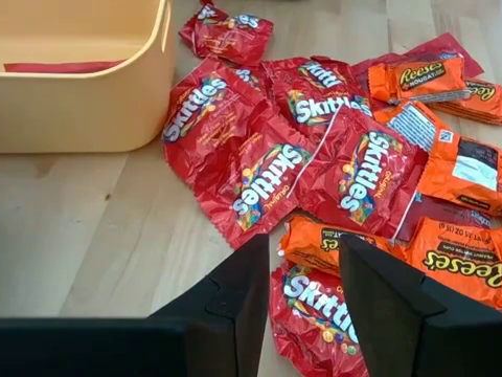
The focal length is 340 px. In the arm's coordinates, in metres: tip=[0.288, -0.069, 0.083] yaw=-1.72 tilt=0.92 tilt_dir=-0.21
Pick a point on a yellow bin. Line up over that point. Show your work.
Yellow bin: pixel (12, 113)
Where the gripper would land: (286, 312)
Error right in the image ~ -0.152 m
Error up in the image ~ 0.091 m
Image right, in the arm's axes = (cos(yaw), sin(yaw)) = (cos(-1.72), sin(-1.72)) = (-0.149, -0.989)
Image up, in the arm's axes = (-sin(yaw), cos(yaw)) = (0.989, -0.149)
Move = error right * image right + error up * image up = -0.152 * (-0.149, -0.989) + 0.091 * (0.989, -0.149) = (0.113, 0.137) m
Target = tip + move = (0.288, -0.069) + (0.113, 0.137) = (0.401, 0.068) m
Distance to move = sqrt(0.113**2 + 0.137**2) = 0.178 m
Lined up before moving (within 0.02 m)? 0.178 >= 0.02, so no
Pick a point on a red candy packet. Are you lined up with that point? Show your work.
Red candy packet: pixel (314, 85)
Where the gripper would land: (286, 312)
Error right in the image ~ 0.022 m
Error up in the image ~ 0.159 m
Image right, in the arm's axes = (cos(yaw), sin(yaw)) = (cos(-1.72), sin(-1.72)) = (-0.149, -0.989)
Image up, in the arm's axes = (-sin(yaw), cos(yaw)) = (0.989, -0.149)
Move = error right * image right + error up * image up = 0.022 * (-0.149, -0.989) + 0.159 * (0.989, -0.149) = (0.154, -0.045) m
Target = tip + move = (0.288, -0.069) + (0.154, -0.045) = (0.442, -0.114) m
Distance to move = sqrt(0.154**2 + (-0.045)**2) = 0.160 m
Lined up (within 0.02 m)? 0.160 >= 0.02, so no
